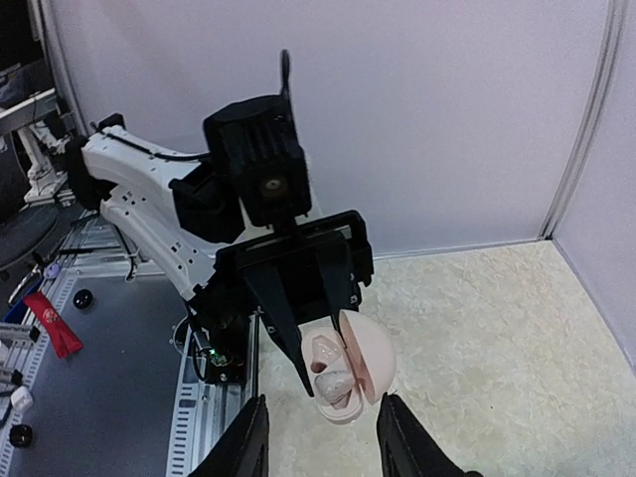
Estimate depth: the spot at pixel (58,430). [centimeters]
40.1 cm
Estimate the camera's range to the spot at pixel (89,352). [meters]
0.528 m
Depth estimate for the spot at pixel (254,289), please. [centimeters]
19.0 cm
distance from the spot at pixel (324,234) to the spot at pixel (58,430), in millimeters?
602 mm
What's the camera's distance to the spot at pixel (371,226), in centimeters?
70.6 cm
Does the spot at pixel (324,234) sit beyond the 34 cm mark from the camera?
no
